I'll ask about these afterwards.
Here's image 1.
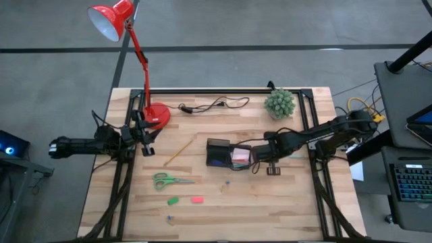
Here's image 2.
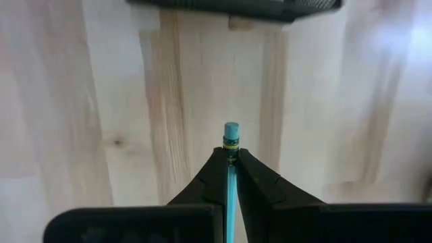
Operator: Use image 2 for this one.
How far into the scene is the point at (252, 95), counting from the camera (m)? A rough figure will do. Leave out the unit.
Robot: 0.16
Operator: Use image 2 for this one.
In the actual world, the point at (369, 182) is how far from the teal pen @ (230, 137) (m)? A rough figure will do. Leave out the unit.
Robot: 0.18
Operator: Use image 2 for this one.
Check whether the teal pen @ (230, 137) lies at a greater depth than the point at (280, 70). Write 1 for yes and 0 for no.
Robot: 0
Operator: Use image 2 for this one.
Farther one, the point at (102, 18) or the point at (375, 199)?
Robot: point at (375, 199)
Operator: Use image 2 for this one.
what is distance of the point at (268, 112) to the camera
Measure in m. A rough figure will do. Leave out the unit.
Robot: 0.17
